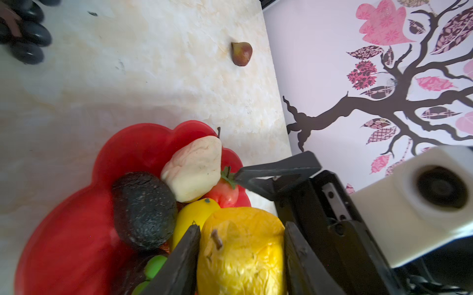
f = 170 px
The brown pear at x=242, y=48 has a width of 4.7 cm.
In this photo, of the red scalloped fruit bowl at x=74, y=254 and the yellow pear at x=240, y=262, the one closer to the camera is the yellow pear.
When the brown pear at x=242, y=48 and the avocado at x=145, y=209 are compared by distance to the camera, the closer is the avocado.
